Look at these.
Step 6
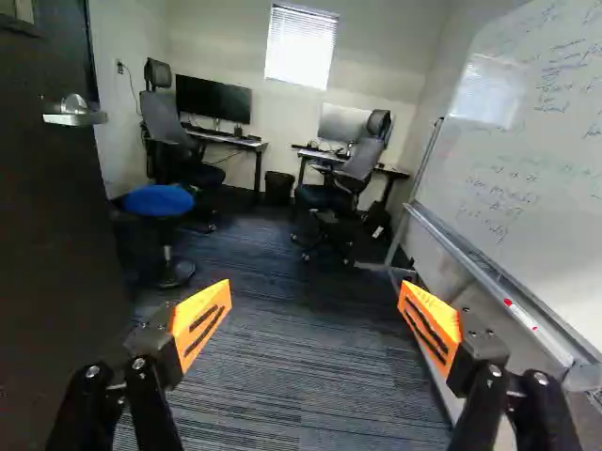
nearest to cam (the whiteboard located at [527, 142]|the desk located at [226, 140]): whiteboard
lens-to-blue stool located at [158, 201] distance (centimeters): 117
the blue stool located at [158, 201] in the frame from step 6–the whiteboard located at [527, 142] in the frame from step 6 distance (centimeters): 163
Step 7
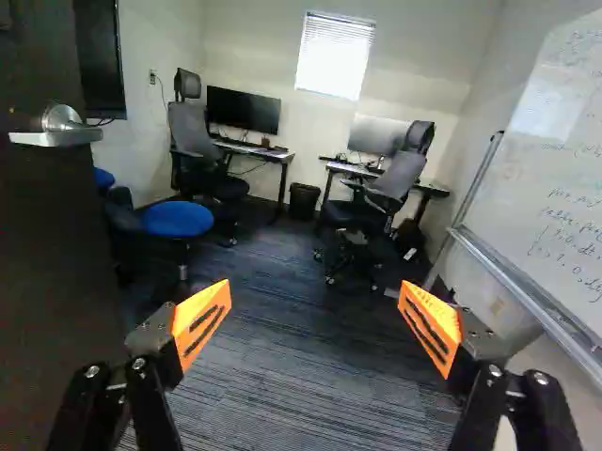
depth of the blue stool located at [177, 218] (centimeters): 109
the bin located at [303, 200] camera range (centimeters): 271
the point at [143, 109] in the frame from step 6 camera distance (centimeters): 166
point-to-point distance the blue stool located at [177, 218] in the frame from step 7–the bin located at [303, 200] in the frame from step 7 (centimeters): 175
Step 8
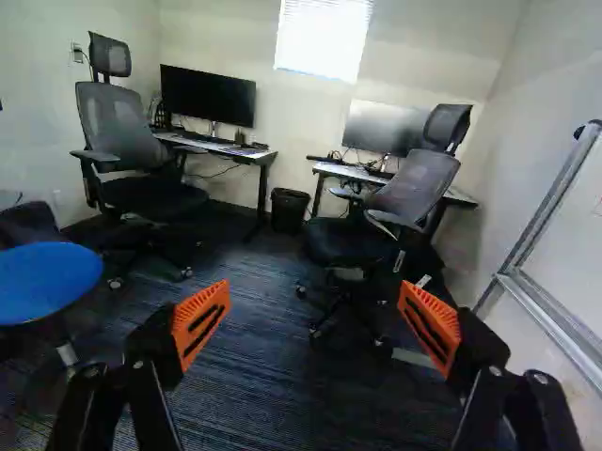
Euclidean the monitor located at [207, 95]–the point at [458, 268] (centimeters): 249
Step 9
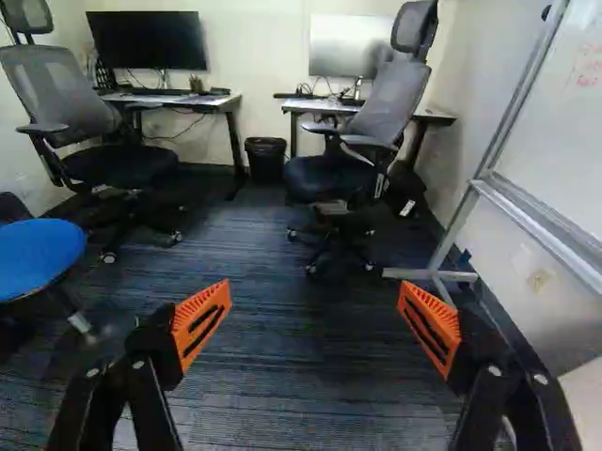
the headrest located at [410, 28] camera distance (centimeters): 90
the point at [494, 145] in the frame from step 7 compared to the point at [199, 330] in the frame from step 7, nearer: point at [199, 330] in the frame from step 7
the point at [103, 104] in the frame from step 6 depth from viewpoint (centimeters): 185
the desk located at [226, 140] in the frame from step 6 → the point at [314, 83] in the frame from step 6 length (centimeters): 120
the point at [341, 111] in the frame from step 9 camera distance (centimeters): 160
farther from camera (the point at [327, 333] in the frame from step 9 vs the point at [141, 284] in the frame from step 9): point at [141, 284] in the frame from step 9
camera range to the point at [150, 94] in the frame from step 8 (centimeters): 205
